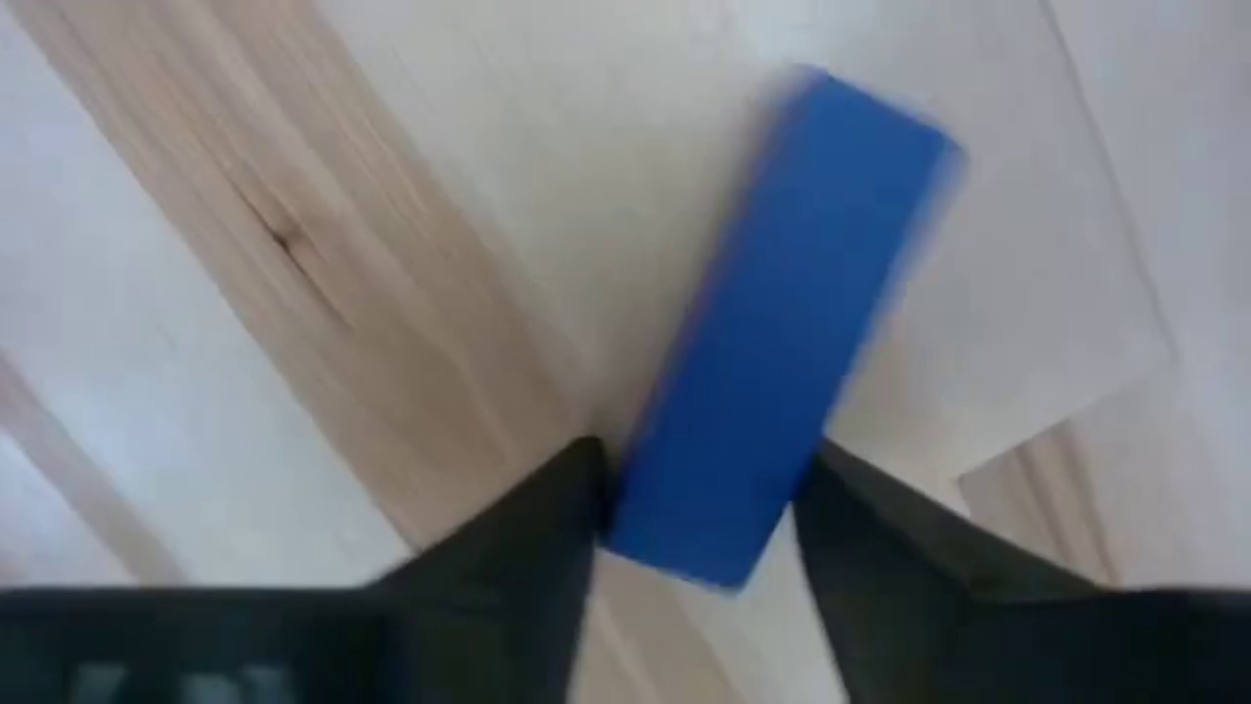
Operator: Give an estimate of the overall length of the dark blue oblong block. Answer in cm. Roughly is fine. Return JSON.
Robot: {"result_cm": 7}
Operator: check: width of the dark blue oblong block < 5.8 centimetres? Return JSON.
Robot: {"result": true}
